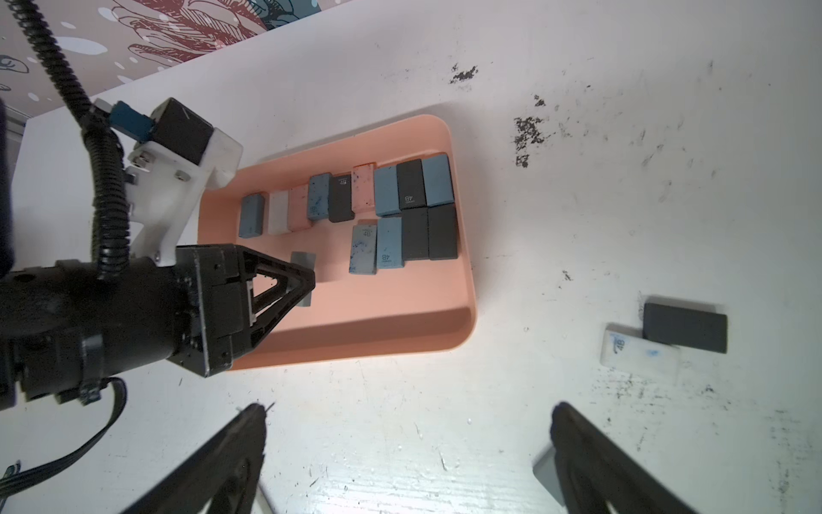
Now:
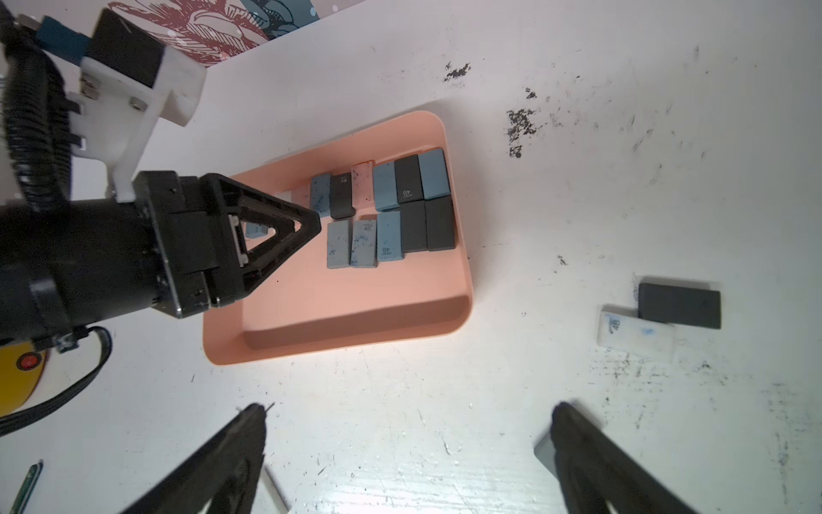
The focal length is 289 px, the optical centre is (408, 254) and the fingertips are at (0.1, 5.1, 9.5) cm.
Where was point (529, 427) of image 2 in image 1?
[529, 445]
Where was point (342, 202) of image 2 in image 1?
[341, 205]
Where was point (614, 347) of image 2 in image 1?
[617, 367]
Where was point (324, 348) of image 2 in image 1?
[320, 359]
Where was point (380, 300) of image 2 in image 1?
[378, 308]
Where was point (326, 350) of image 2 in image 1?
[322, 360]
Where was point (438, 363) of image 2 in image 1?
[437, 377]
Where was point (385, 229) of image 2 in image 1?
[386, 236]
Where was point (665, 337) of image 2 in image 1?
[670, 359]
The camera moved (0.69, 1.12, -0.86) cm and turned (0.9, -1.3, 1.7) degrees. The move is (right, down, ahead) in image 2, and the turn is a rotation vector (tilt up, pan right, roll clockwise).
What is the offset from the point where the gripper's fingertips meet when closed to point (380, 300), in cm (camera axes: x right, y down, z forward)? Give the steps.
In image 1: (378, 308)
Lens distortion: small
Corrected for the turn = (378, 308) rotated by (-0.9, 1.3, -1.7) degrees = (386, 313)
Parallax in y = 313 - 300 = 13 px
Pixels from centre = 313 - 254 = 59 px
Depth = (focal length * move down - pixels from centre * move ahead) / parallax = (289 * 1.12 - 59 * (-0.86)) / 13 = (323.68 - (-50.74)) / 13 = 374.42 / 13 = 28.8 cm
Right of the camera ≈ -2.8 cm
Down from the camera ≈ 4.2 cm
From the fingertips = (right, down, depth) - fingertips = (-2.8, 4.2, 28.8) - (0.1, 5.1, 9.5) = (-2.9, -0.9, 19.3) cm
Between the fingers? no
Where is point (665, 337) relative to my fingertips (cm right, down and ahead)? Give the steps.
In image 1: (670, 359)
Lens distortion: small
Corrected for the turn = (670, 359) rotated by (-0.9, 1.3, -1.7) degrees = (687, 358)
Parallax in x = 687 - 665 = 22 px
Pixels from centre = 687 - 408 = 279 px
Depth = (focal length * move right - pixels from centre * move ahead) / parallax = (289 * 0.69 - 279 * (-0.86)) / 22 = (199.41 - (-239.94)) / 22 = 439.35 / 22 = 20.0 cm
Right of the camera ≈ 17.9 cm
Down from the camera ≈ 5.4 cm
From the fingertips = (right, down, depth) - fingertips = (17.9, 5.4, 20.0) - (0.1, 5.1, 9.5) = (17.8, 0.3, 10.5) cm
Between the fingers? no
